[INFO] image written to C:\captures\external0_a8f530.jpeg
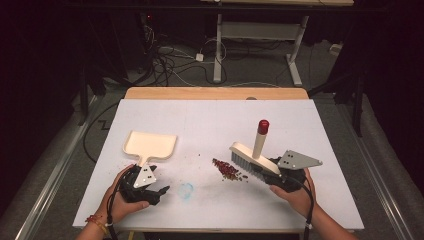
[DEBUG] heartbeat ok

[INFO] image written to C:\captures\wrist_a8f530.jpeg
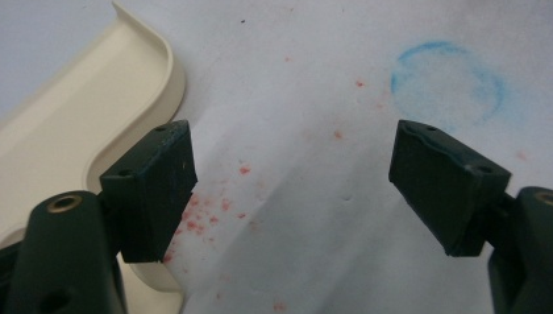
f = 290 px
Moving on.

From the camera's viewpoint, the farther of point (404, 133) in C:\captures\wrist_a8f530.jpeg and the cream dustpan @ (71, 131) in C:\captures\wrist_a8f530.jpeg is the cream dustpan @ (71, 131) in C:\captures\wrist_a8f530.jpeg.
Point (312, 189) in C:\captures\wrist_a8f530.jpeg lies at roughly 12.1 cm from the camera.
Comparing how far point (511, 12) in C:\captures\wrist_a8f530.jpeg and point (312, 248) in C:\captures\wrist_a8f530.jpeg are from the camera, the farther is point (511, 12) in C:\captures\wrist_a8f530.jpeg.
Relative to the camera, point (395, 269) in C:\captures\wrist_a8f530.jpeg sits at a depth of 10.3 cm.
